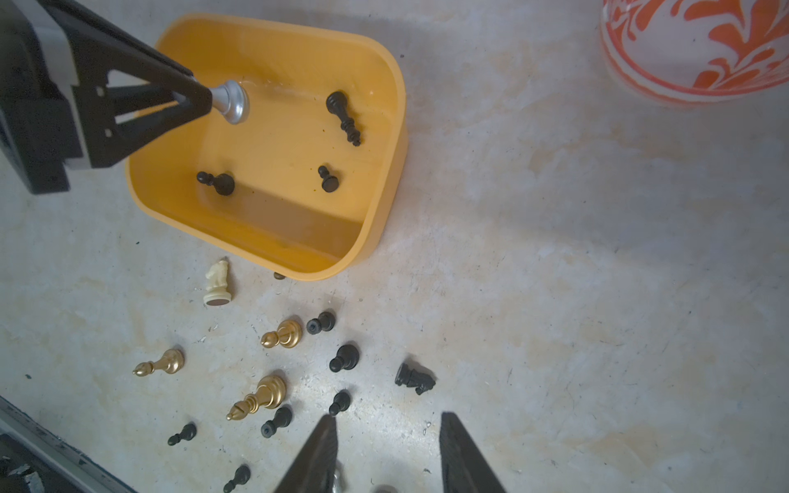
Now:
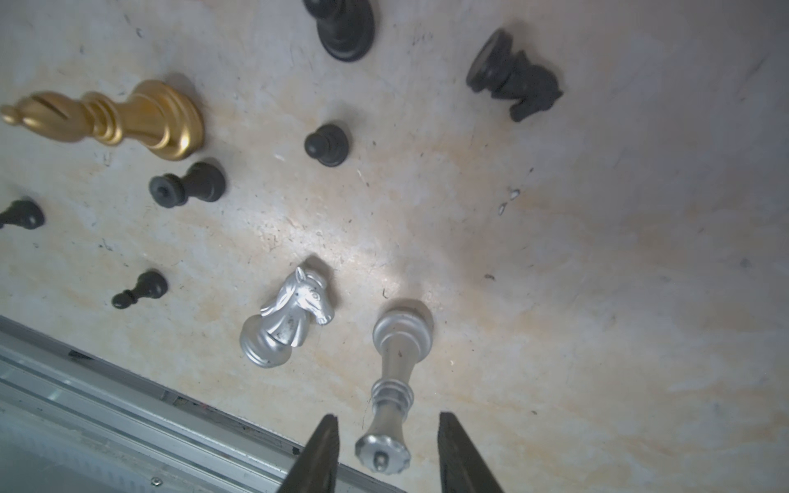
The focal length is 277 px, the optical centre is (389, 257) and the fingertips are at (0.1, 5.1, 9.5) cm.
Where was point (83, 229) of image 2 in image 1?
[214, 440]
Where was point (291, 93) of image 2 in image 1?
[325, 378]
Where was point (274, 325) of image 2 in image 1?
out of view
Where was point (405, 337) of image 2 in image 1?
out of view
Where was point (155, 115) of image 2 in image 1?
[269, 393]
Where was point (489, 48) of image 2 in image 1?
[399, 370]
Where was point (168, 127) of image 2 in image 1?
[273, 395]
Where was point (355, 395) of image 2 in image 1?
out of view
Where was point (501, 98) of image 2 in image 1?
[410, 387]
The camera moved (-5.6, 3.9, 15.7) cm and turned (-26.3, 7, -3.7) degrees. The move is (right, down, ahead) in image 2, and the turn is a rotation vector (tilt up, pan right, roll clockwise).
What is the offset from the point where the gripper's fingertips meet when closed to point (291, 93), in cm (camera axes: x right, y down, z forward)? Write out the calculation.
Same point in image 1: (325, 378)
Lens distortion: small, but non-square pixels can throw off triangulation
Depth by eye: about 11.4 cm
Right of the camera: about -4.1 cm
Down from the camera: about -6.3 cm
Offset = (right, down, depth) - fingertips = (-4.1, -6.3, 11.4) - (0.1, 5.1, 9.5) = (-4.2, -11.4, 1.9) cm
If I closed now, would that point be between the fingertips? no
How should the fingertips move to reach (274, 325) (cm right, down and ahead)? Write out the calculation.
Same point in image 1: out of view, so can't triangulate
Depth by eye: about 13.7 cm
Right of the camera: about -5.7 cm
Down from the camera: about 3.1 cm
Offset = (right, down, depth) - fingertips = (-5.7, 3.1, 13.7) - (0.1, 5.1, 9.5) = (-5.8, -2.0, 4.2) cm
If I closed now, would that point be between the fingertips? no
